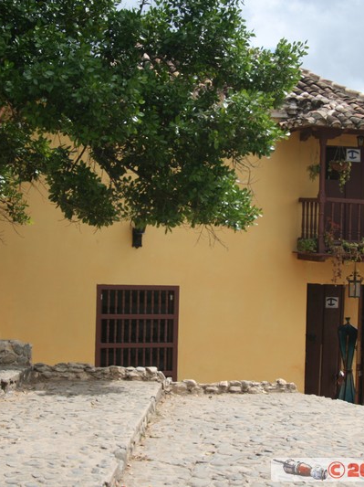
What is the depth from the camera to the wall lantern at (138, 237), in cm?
1158.6
